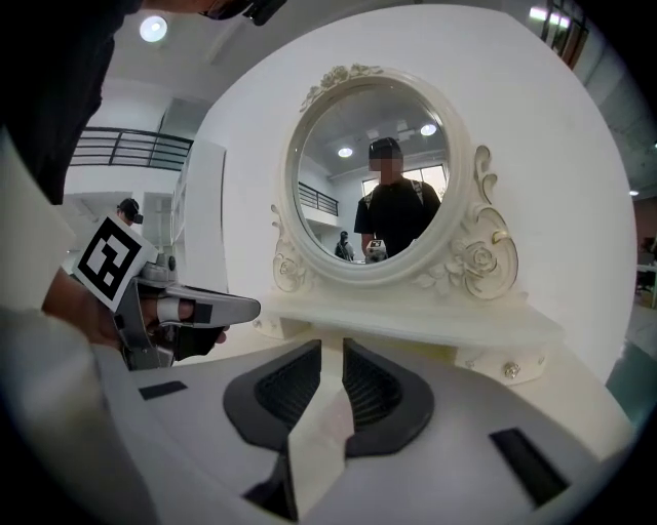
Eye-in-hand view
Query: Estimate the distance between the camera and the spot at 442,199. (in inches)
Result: 10.2 inches.
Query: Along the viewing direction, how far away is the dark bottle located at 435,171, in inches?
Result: Not in this picture.
